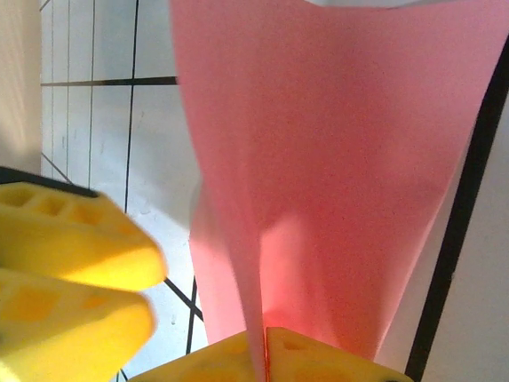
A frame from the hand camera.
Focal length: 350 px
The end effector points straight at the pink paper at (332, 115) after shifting 0.018 m right and 0.055 m up.
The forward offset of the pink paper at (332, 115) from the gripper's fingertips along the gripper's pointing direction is 0.028 m.
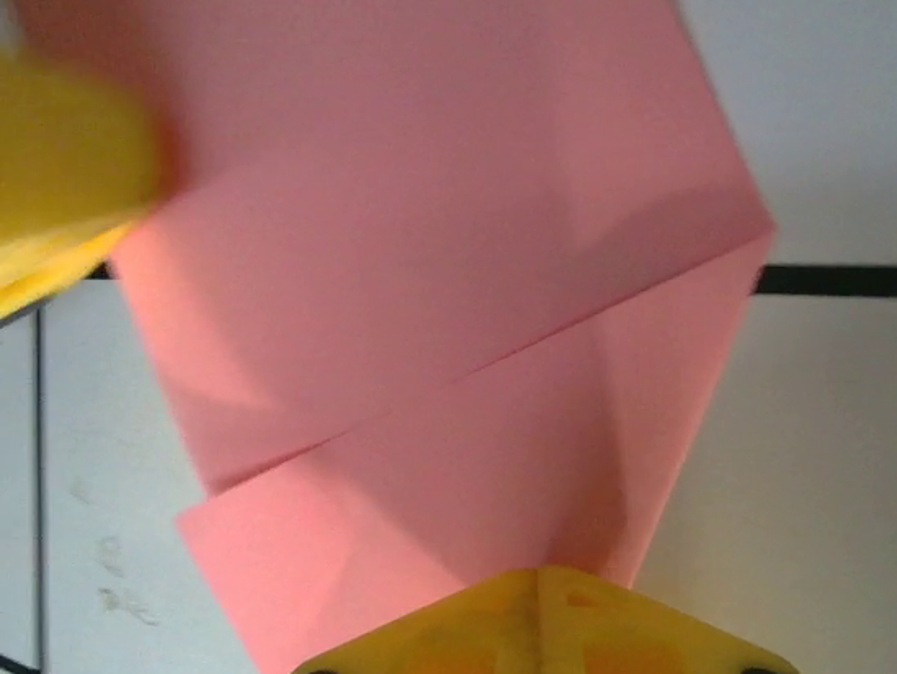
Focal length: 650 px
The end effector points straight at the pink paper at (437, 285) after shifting 0.016 m left and 0.038 m up.
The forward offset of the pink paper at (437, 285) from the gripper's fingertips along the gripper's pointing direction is 0.029 m.
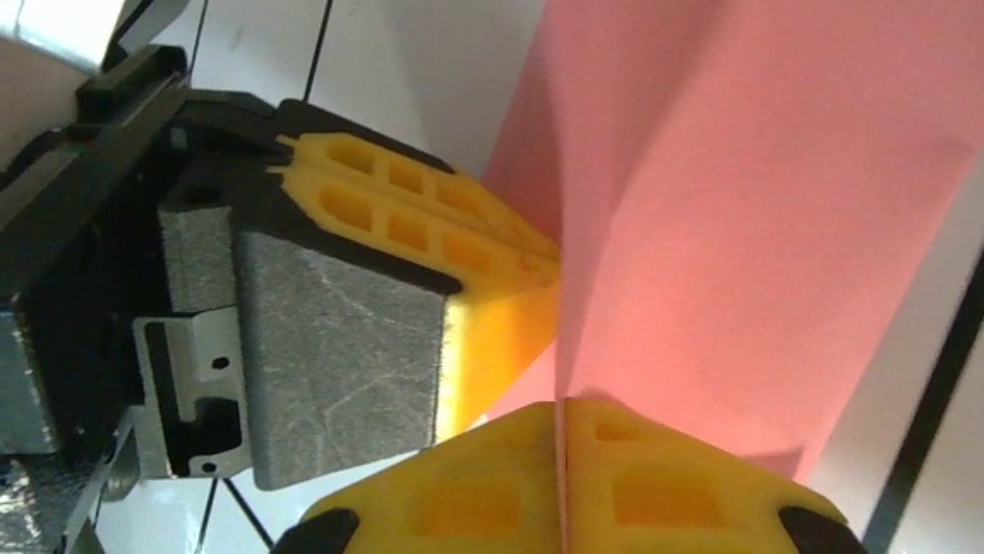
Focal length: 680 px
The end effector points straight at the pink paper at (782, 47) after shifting 0.040 m right and 0.041 m up.
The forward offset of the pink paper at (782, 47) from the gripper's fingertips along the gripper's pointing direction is 0.051 m.
